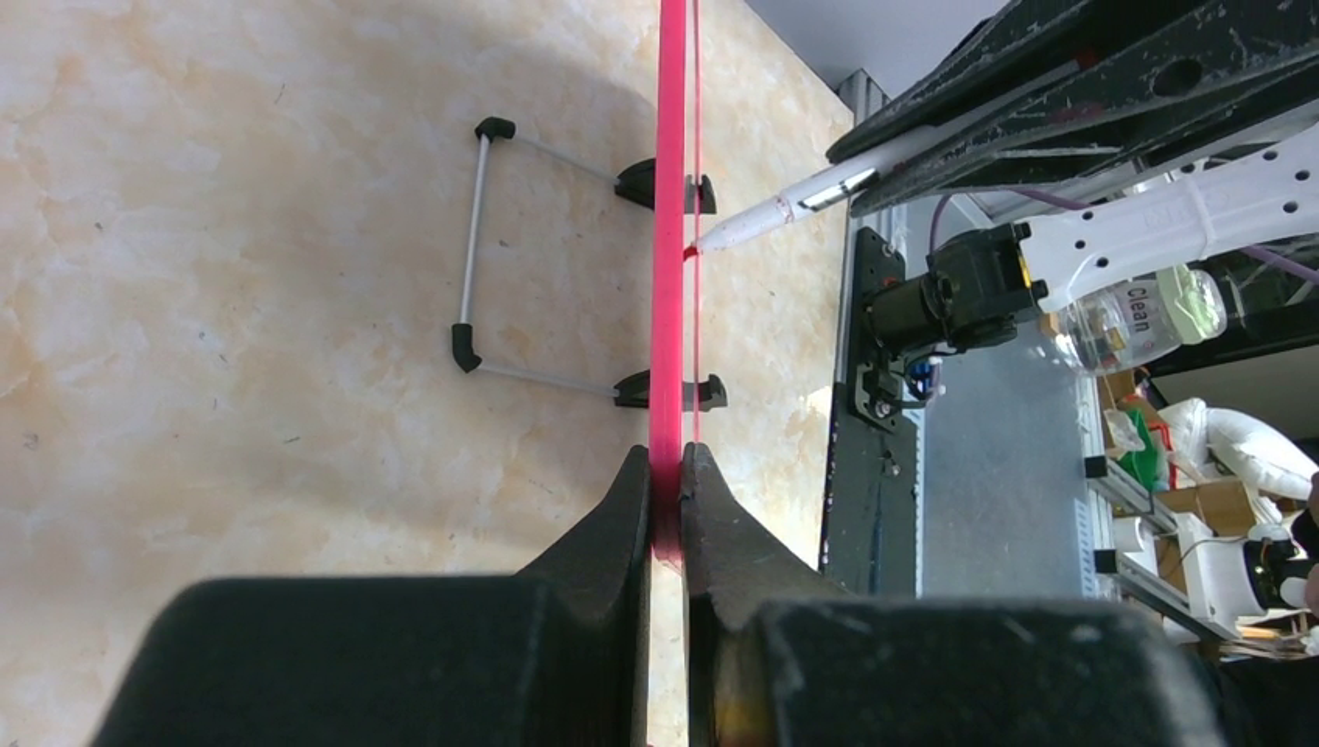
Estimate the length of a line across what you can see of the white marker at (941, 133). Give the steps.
True span ≈ 10.8 cm
Edge pixels: (699, 248), (1080, 68)
Apparent span = √((1080 − 699)² + (248 − 68)²) = 421 px
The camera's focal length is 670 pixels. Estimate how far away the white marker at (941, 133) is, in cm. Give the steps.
Distance from the camera = focal length × true span ÷ apparent span = 670 × 10.8 ÷ 421 = 17.2 cm
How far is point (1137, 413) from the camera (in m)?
2.659
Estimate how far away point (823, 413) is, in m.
0.552
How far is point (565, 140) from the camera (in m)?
0.440
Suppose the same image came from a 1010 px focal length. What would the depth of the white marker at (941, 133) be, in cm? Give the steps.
Distance from the camera = focal length × true span ÷ apparent span = 1010 × 10.8 ÷ 421 = 25.9 cm
